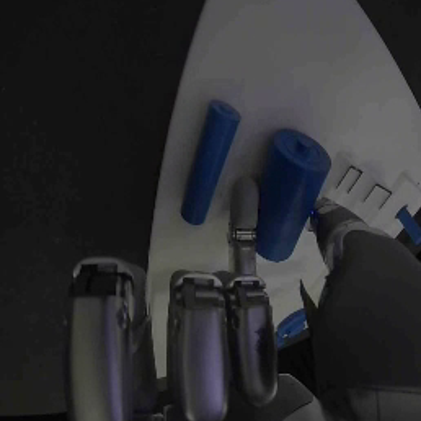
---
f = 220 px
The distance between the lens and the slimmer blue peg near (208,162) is 95 mm.
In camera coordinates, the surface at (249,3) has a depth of 74 mm.
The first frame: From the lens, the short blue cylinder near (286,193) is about 102 mm away.
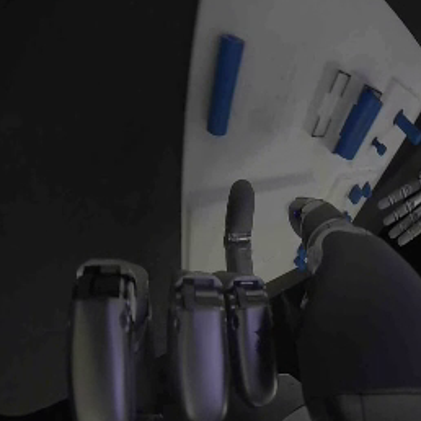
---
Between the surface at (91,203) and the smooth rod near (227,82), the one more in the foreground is the smooth rod near (227,82).
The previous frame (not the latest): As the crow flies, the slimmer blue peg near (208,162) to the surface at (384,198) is 165 mm.
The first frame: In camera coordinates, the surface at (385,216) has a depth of 208 mm.
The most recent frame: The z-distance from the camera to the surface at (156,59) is 118 mm.
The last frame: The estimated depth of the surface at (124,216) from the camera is 177 mm.
